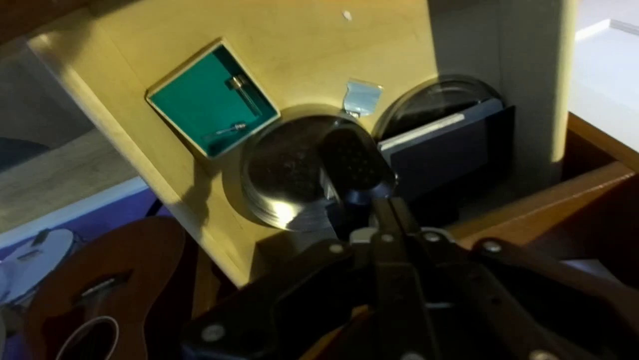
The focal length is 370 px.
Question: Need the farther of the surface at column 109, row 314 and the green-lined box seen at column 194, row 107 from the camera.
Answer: surface at column 109, row 314

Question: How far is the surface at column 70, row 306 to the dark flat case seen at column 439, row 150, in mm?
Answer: 756

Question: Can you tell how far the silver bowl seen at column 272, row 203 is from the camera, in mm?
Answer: 358

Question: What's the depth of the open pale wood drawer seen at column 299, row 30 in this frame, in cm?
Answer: 27.6

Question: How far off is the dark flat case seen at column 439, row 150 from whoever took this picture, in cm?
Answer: 32.3

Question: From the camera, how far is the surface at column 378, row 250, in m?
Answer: 0.120

